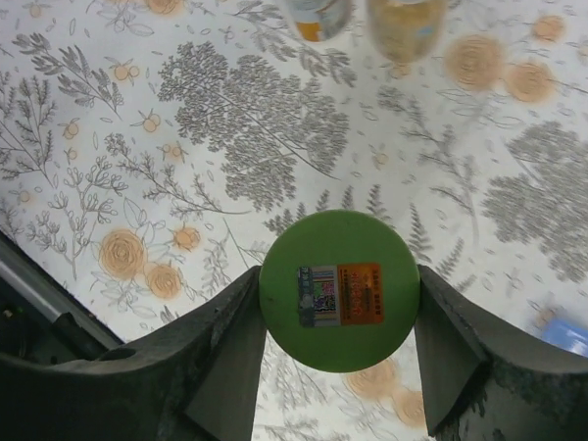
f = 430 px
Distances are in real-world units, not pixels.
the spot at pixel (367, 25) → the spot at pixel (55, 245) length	30.1 centimetres
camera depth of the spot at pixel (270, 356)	32.8 centimetres
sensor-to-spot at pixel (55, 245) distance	36.6 centimetres
